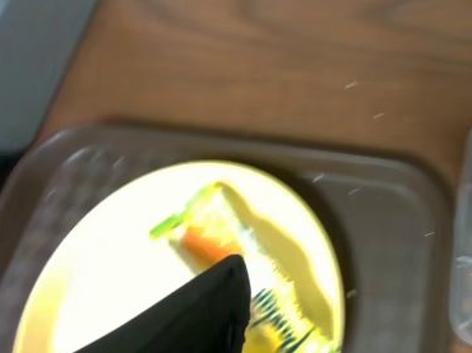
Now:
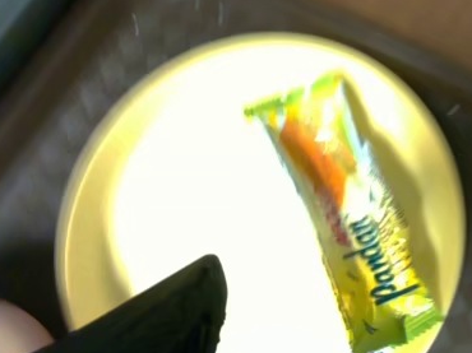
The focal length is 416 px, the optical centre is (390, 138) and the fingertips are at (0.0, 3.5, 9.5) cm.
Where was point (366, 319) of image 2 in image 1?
out of view
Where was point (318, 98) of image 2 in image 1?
[204, 206]
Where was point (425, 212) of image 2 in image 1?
[311, 268]
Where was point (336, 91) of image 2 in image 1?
[216, 195]
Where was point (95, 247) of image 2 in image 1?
out of view
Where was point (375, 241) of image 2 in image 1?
[274, 306]
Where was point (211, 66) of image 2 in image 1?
[115, 204]
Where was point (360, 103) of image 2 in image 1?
[241, 198]
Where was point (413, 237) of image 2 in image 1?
[302, 290]
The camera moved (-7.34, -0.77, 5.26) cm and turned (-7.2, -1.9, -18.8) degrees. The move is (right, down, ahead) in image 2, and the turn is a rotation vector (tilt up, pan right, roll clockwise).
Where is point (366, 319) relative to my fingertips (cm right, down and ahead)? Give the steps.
In image 1: out of view, so can't triangulate
Depth by eye: about 17.6 cm
Right of the camera = (x - centre x) * depth / focal length = (366 - 390) * 17.6 / 416 = -1.0 cm
Down from the camera = (y - centre y) * depth / focal length = (319 - 138) * 17.6 / 416 = 7.7 cm
Offset = (right, down, depth) - fingertips = (-1.0, 7.7, 17.6) - (0.0, 3.5, 9.5) = (-1.0, 4.2, 8.1) cm
Is that point where the fingertips would close? no
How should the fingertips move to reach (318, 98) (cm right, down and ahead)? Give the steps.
In image 1: (204, 206)
Lens distortion: small
With the camera's turn undone = (204, 206) rotated by (7.2, 1.9, 18.8) degrees = (217, 94)
Parallax in x = 217 - 318 = -101 px
Pixels from centre = 217 - 390 = -173 px
Depth = (focal length * move right - pixels from centre * move ahead) / parallax = (416 * (-7.34) - (-173) * 5.26) / (-101) = (-3053.44 - (-909.98)) / (-101) = -2143.46 / (-101) = 21.2 cm
Right of the camera = (x - centre x) * depth / focal length = (318 - 390) * 21.2 / 416 = -3.7 cm
Down from the camera = (y - centre y) * depth / focal length = (98 - 138) * 21.2 / 416 = -2.0 cm
Offset = (right, down, depth) - fingertips = (-3.7, -2.0, 21.2) - (0.0, 3.5, 9.5) = (-3.7, -5.5, 11.7) cm
Is that point where the fingertips would close? no
